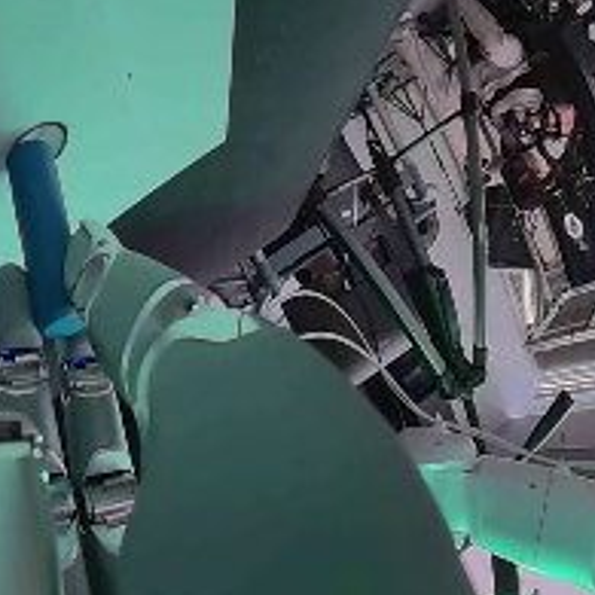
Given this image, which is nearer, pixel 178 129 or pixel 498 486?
pixel 178 129

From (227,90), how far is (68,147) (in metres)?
0.090

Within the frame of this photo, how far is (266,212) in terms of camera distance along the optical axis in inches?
18.39

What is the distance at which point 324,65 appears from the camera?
251mm

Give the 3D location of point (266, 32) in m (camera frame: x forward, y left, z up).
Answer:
(0.183, 0.009, 0.099)

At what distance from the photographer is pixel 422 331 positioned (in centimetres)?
66.0

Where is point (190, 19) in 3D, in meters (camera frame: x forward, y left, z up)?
(0.140, 0.033, 0.083)

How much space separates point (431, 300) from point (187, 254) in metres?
0.443

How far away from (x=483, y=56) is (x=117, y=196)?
89.66 inches

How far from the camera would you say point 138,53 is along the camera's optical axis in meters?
0.132

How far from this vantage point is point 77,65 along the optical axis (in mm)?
112

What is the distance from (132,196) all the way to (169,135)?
0.042 metres

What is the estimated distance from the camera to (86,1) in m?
0.097

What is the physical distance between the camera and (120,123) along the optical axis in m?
0.156

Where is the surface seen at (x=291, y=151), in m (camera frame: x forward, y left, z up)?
(0.348, 0.002, 0.098)

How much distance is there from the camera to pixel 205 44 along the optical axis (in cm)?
15.8

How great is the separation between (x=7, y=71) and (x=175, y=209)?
0.197 meters

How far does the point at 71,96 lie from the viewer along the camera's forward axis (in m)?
0.119

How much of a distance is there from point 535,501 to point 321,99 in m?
0.376
